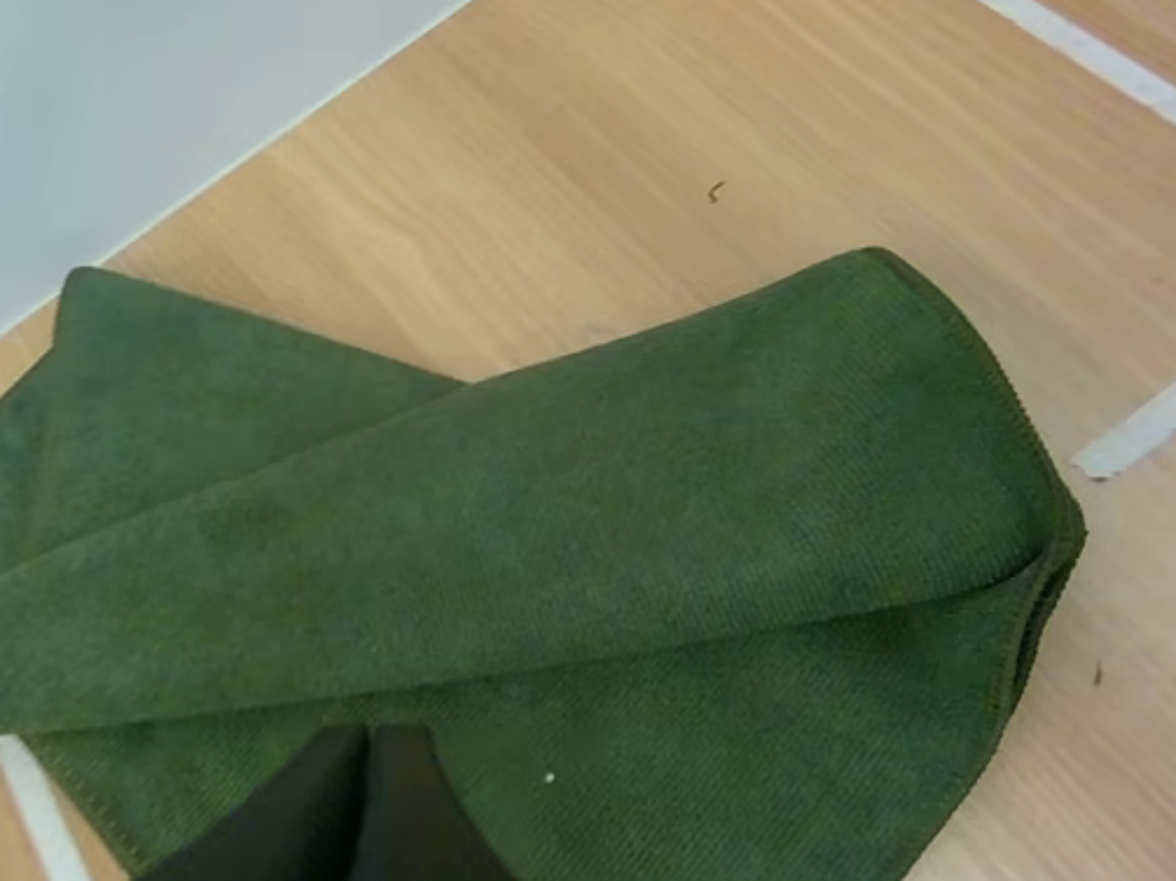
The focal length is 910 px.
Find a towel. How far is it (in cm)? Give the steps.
Pixel: (595, 519)
Opposite edges: (15, 386), (999, 738)
Size in the image = √((999 - 15)² + (738 - 386)²) = 1045 px
Physical size ≈ 33.8 cm
Distance = focal length · physical size / size in the image = 910 · 33.8 / 1045 = 29.4 cm
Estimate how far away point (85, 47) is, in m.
0.307
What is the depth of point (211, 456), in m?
0.312
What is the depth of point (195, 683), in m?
0.268
